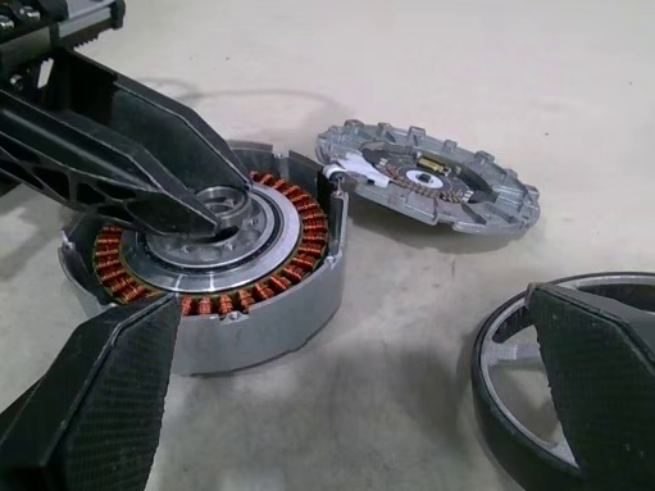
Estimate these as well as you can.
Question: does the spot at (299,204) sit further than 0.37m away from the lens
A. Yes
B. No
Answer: B.

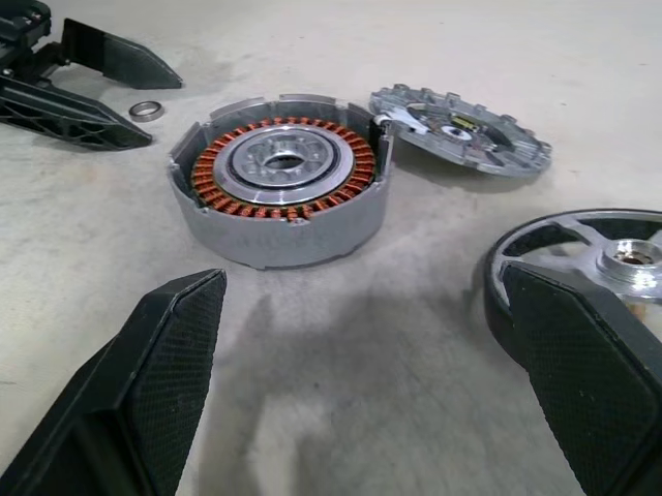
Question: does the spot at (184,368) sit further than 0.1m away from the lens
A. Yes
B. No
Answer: B.

